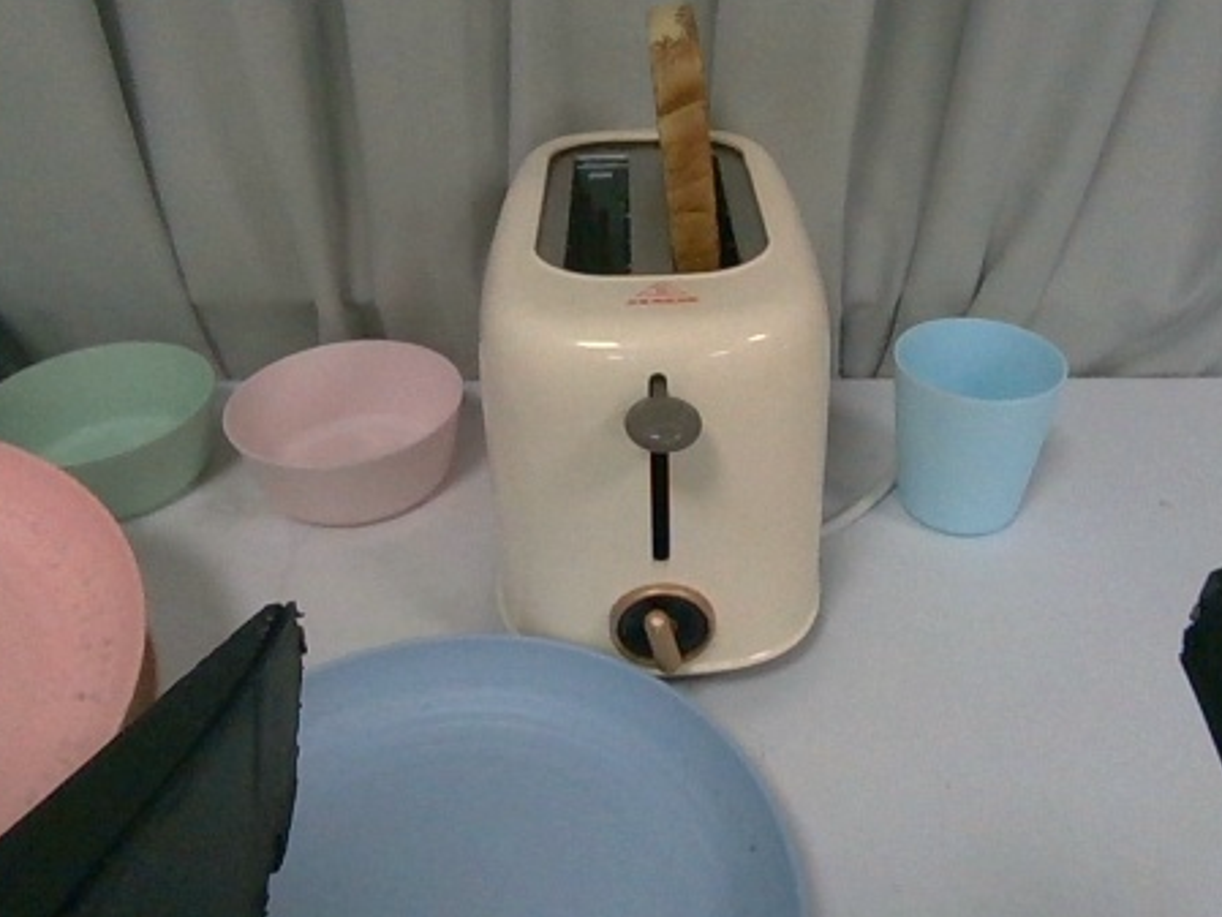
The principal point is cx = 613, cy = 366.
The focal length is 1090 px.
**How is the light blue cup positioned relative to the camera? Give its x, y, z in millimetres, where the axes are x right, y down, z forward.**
(157, 23, 469)

